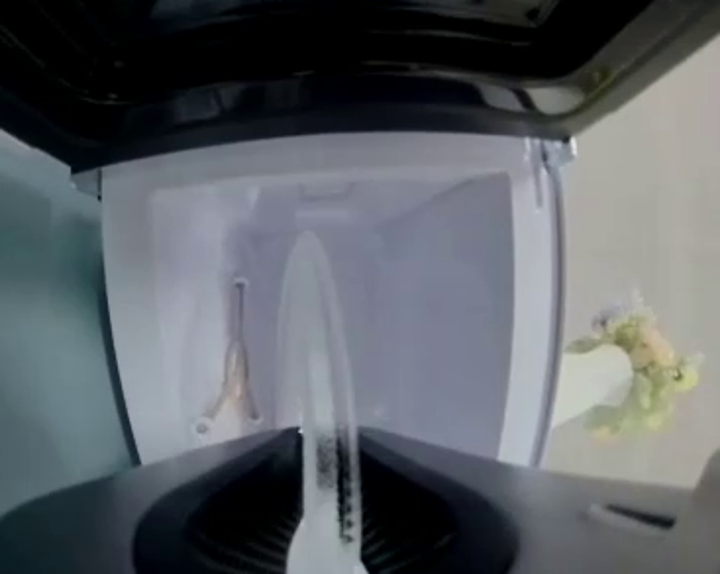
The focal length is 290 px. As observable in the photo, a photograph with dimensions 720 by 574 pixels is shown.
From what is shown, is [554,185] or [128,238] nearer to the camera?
[128,238]

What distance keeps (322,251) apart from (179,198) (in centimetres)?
25.4

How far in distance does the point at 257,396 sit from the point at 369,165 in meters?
0.29

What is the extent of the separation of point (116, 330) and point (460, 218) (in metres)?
0.21

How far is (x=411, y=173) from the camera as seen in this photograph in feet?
0.46

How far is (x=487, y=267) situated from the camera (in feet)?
0.55

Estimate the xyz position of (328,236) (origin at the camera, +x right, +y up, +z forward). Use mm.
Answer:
(-39, 66, 374)

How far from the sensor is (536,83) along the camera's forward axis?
0.276 ft

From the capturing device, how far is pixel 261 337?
0.34m

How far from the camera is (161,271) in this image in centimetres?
12.5

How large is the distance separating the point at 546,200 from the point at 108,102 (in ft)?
0.64

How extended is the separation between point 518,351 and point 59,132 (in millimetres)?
227

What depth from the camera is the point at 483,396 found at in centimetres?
17.6

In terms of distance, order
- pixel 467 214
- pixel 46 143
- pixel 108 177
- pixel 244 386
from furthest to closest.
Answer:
1. pixel 244 386
2. pixel 467 214
3. pixel 108 177
4. pixel 46 143

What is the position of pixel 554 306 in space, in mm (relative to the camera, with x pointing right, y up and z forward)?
(105, -10, 149)

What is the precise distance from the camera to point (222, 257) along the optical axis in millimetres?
247

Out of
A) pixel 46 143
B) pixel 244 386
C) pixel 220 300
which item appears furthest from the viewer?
pixel 244 386

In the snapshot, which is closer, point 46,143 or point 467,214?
point 46,143

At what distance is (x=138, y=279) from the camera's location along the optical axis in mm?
116

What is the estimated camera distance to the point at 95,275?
123 millimetres

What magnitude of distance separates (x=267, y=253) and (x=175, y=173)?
0.24 m

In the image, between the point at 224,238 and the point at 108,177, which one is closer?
the point at 108,177

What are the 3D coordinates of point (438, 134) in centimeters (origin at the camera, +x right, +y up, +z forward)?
(3.8, 7.1, 13.0)
